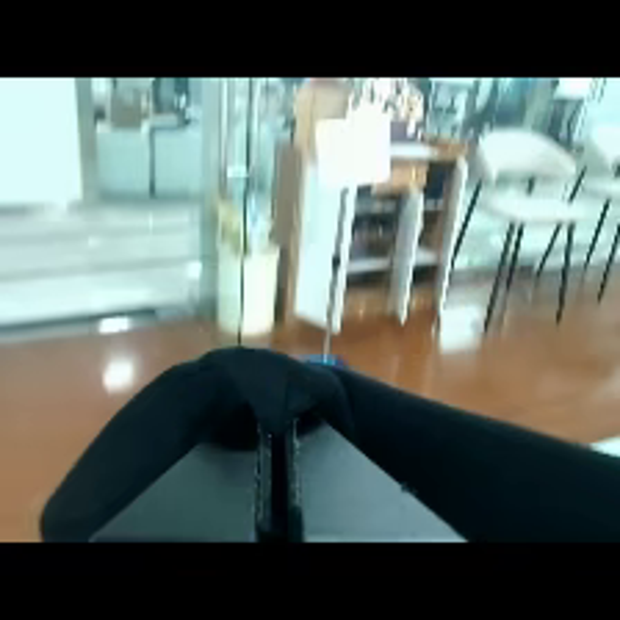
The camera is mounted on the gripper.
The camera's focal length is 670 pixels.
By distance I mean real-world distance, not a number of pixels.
Quick check: how far is the point at <566, 433> from the point at <253, 341>?
Close to 134cm.
Quick check: how far is the point at <101, 419> from the point at <416, 195>?
Close to 169cm.
Of the two, the point at <101, 419> and the point at <416, 195>, which one is farther back?
The farther one is the point at <416, 195>.
How far back from the lens is the point at <566, 433>?
About 243cm.
